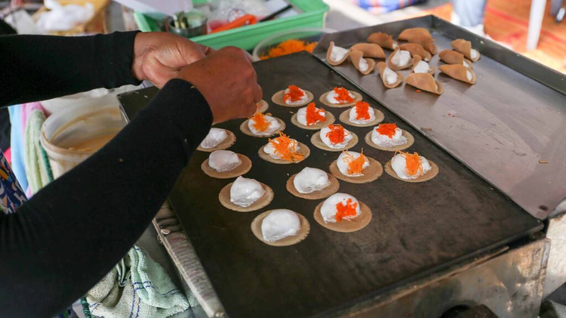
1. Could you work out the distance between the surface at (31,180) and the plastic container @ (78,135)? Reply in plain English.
The straight-line distance between the surface at (31,180) and the plastic container @ (78,135) is 11.5 centimetres.
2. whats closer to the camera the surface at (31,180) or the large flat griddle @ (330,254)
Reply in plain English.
Of the two, the surface at (31,180) and the large flat griddle @ (330,254), the one nearest the camera is the large flat griddle @ (330,254).
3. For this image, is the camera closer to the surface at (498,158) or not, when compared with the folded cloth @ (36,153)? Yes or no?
Yes.
